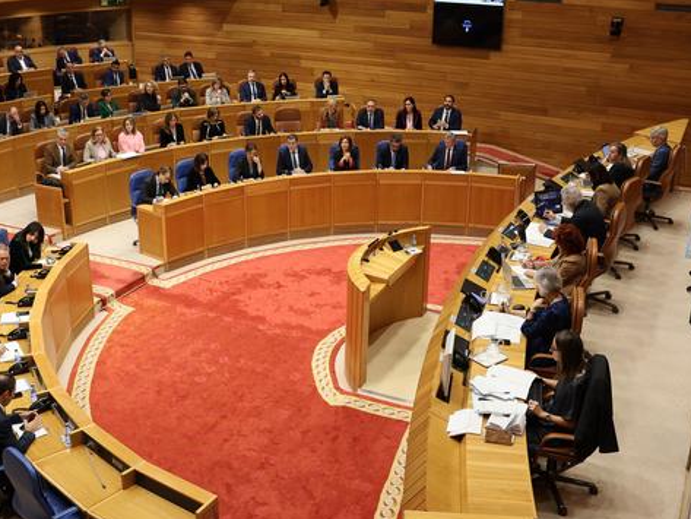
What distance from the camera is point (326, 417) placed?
25.5 ft

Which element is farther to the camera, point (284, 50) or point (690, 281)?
point (284, 50)

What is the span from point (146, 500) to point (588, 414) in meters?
2.70

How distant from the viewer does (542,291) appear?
669cm

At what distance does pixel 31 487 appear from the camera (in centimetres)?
529

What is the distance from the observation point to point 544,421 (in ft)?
18.9

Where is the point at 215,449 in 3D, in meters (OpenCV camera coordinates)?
(-1.05, 1.53, 7.27)

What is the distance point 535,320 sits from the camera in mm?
6693

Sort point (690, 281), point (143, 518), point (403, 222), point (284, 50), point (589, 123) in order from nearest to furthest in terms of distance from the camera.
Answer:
point (143, 518), point (690, 281), point (403, 222), point (589, 123), point (284, 50)

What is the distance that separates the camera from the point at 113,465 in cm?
577

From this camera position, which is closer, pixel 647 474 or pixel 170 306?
pixel 647 474

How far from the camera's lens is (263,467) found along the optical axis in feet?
23.2

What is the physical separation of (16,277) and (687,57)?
10.5 meters

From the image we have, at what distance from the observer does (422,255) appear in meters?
9.48

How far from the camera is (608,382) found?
215 inches

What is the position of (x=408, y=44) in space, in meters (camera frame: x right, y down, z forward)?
(1.14, -3.90, 16.32)

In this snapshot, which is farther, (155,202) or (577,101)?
(577,101)

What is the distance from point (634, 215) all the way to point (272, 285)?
4350mm

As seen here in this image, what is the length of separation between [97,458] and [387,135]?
860cm

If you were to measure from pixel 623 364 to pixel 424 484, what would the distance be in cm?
313

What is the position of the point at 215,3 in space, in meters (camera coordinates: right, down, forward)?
(-2.66, -5.23, 18.18)

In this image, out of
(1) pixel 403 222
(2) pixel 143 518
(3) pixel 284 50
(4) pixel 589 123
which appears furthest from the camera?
(3) pixel 284 50

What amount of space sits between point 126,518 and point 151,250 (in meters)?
5.78
